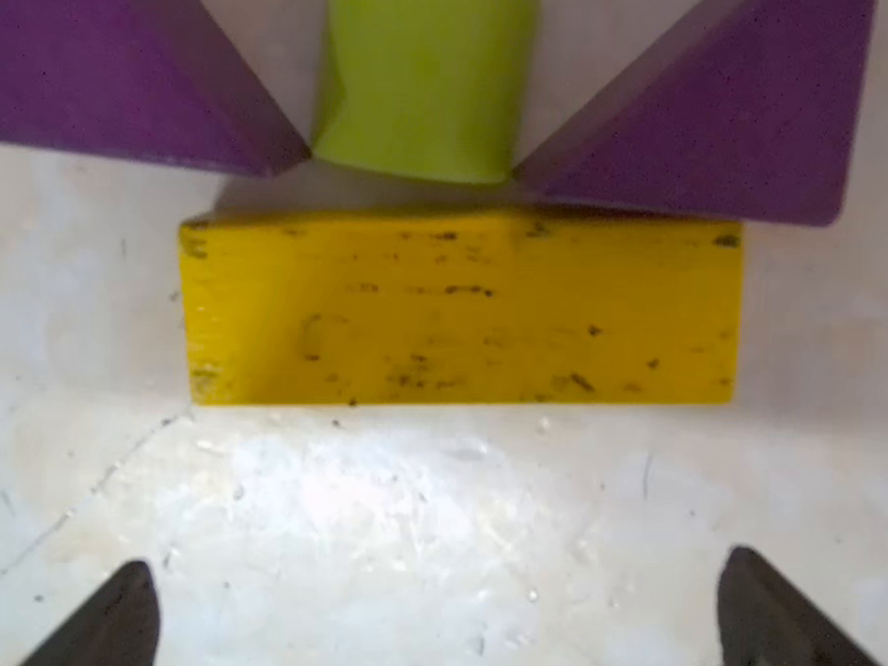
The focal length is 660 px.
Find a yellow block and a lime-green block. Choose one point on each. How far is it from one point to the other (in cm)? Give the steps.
Yellow block: at (498, 304), depth ≈ 10.9 cm
Lime-green block: at (427, 23), depth ≈ 10.0 cm
Difference in the image plane ≈ 4.2 cm
Depth difference = 10.9 - 10.0 = 0.9 cm
Distance = sqrt(difference in the image plane^2 + depth difference^2) = sqrt(4.2^2 + 0.9^2) = 4.3 cm
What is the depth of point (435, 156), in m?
0.104
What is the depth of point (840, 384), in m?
0.125
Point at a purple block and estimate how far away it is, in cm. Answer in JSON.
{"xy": [721, 125], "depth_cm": 9.1}
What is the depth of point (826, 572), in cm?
13.1
